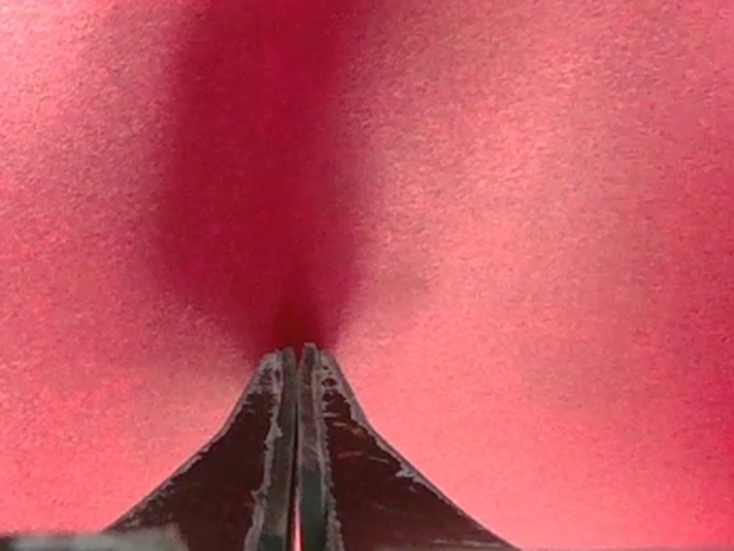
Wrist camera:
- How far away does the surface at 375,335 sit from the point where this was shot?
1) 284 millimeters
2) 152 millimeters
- 2) 152 millimeters
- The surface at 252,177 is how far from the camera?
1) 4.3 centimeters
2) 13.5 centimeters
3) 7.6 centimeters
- 2) 13.5 centimeters
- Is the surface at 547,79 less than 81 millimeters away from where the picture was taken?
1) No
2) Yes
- 1) No
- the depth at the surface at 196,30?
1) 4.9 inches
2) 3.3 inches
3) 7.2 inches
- 1) 4.9 inches
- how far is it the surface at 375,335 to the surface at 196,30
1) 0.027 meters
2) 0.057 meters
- 2) 0.057 meters
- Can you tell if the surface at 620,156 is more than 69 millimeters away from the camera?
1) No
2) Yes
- 2) Yes
